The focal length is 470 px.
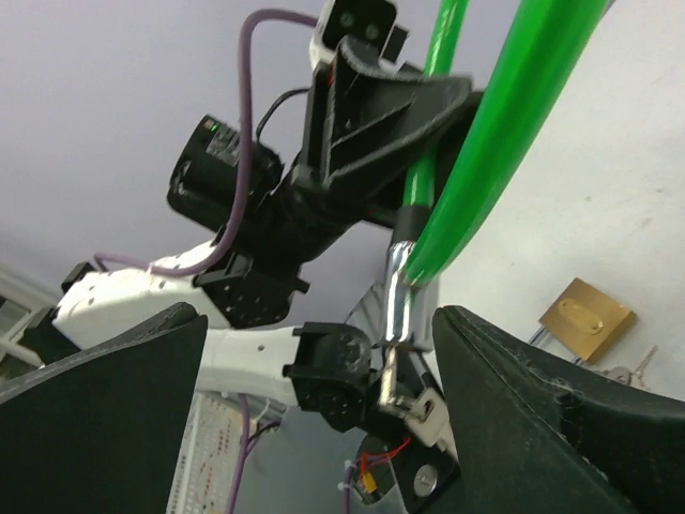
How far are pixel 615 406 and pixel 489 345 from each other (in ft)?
0.12

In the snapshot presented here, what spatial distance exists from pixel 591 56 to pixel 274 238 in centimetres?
52.4

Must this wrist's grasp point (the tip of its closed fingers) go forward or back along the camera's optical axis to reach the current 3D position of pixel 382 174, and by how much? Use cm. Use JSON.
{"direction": "forward", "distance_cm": 6.0}

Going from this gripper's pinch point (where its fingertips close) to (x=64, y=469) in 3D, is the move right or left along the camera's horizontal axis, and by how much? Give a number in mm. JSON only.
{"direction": "left", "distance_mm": 35}

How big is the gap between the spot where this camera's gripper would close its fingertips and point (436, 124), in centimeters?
9.1

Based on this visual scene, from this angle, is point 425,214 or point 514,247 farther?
point 514,247

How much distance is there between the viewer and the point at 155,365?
0.11 meters

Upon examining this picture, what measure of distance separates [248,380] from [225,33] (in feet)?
1.47

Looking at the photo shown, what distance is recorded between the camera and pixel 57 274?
676 millimetres

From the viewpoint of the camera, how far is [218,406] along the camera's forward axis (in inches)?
36.54

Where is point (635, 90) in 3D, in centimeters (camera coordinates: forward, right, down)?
(49.7, 31.0, -17.6)

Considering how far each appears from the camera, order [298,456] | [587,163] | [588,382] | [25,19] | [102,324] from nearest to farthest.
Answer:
[588,382] → [102,324] → [587,163] → [25,19] → [298,456]

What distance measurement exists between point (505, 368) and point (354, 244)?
2.127 ft

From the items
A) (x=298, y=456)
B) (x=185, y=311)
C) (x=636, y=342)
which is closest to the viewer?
(x=185, y=311)

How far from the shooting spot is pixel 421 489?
42.9 cm

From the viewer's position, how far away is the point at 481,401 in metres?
0.11

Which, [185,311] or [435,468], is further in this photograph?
[435,468]

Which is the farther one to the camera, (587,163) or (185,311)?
(587,163)

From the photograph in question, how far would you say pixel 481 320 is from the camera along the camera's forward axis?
12.2 cm

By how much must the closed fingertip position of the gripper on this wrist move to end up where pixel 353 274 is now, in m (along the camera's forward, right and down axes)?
(0.609, 0.026, 0.011)

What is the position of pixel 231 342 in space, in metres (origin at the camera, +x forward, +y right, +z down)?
(0.462, -0.111, 0.085)

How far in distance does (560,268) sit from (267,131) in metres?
0.43

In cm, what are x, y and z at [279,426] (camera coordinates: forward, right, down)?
(79.6, -10.8, 29.2)

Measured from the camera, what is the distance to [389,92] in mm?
222

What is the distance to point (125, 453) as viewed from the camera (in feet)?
0.30

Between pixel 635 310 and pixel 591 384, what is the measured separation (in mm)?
331

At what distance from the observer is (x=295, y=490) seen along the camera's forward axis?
2.080 feet
